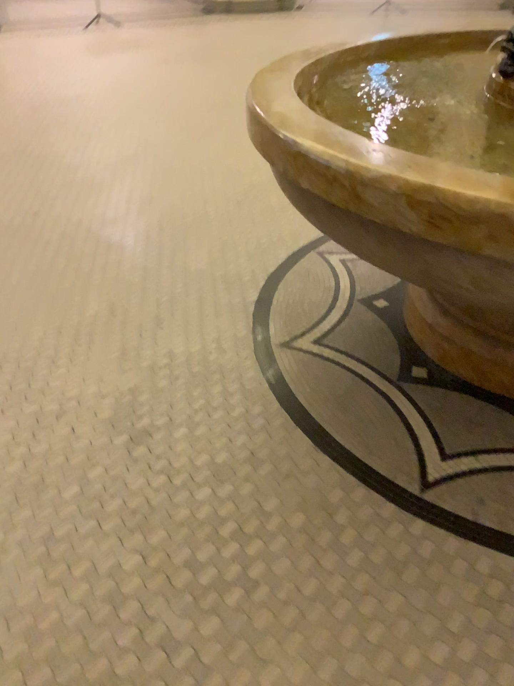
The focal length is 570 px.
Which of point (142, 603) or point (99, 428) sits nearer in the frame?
point (142, 603)

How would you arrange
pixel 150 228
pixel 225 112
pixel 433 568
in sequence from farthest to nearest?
pixel 225 112
pixel 150 228
pixel 433 568

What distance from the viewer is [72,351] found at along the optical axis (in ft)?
6.38

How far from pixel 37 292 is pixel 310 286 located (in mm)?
1098

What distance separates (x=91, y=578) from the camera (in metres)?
1.26

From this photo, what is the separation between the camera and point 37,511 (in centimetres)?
141

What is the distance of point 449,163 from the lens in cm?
112

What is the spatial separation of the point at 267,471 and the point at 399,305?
35.3 inches

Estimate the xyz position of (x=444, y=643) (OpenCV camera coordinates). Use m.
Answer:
(0.37, 0.61, 1.12)

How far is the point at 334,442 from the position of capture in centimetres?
157

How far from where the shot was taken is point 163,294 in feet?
7.31

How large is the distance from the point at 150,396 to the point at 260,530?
59 cm

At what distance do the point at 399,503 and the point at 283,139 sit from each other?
0.91 m

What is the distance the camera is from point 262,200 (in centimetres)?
296

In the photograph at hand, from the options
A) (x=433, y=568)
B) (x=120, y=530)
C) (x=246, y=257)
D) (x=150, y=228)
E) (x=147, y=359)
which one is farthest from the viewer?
(x=150, y=228)

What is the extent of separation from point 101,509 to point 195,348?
26.7 inches

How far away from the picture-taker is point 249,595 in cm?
122

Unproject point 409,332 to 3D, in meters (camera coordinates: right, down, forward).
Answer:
(0.53, -0.01, 1.94)

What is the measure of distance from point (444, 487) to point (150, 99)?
14.7 feet

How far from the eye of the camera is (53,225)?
2.81 m

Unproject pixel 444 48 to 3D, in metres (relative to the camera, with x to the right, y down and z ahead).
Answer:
(0.72, -1.10, 2.17)

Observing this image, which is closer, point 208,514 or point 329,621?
point 329,621

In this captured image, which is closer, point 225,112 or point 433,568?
point 433,568
